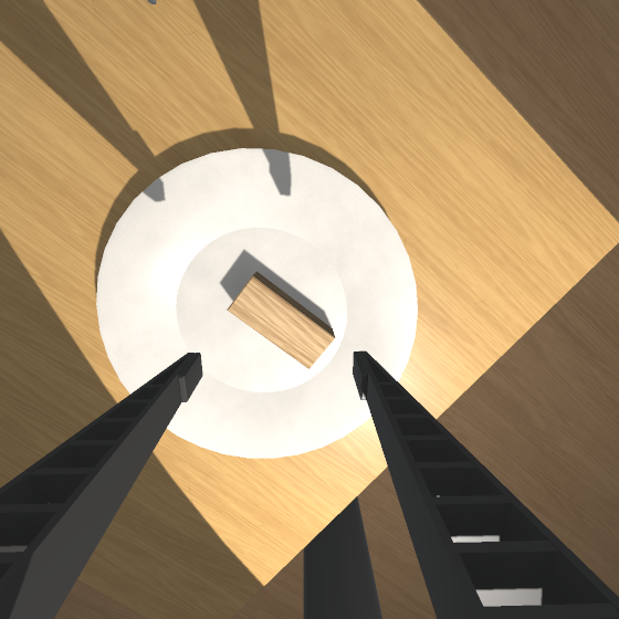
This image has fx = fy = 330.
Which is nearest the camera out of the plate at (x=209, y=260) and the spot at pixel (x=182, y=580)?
the plate at (x=209, y=260)
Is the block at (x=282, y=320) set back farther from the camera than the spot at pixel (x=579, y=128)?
no
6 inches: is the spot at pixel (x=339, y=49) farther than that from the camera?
yes
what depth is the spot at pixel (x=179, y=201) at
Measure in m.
around 0.214 meters
